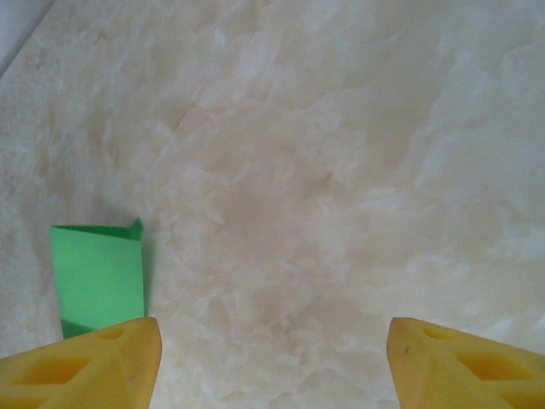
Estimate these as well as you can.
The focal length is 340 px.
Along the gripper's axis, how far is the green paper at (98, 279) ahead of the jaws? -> Roughly 16.2 cm ahead of the tips.
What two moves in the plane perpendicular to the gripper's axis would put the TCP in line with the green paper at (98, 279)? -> Go 14.9 cm to the left and 10.7 cm down.
